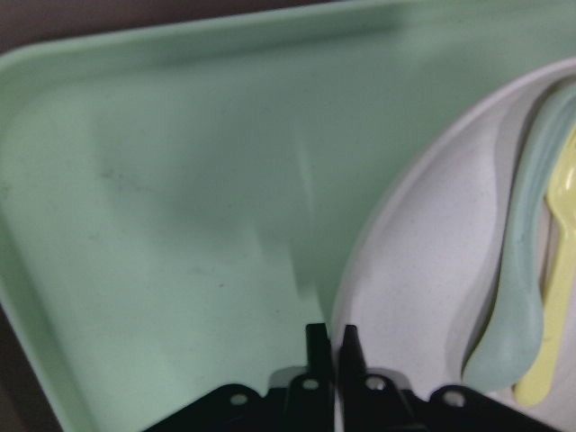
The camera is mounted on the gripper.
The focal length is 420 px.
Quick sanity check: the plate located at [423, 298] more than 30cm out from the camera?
no
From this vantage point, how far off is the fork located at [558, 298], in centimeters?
19.3cm
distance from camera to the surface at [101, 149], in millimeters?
143mm
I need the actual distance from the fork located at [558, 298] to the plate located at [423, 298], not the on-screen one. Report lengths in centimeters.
6.8cm
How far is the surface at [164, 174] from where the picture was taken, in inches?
6.0in
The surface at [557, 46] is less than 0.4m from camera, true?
yes
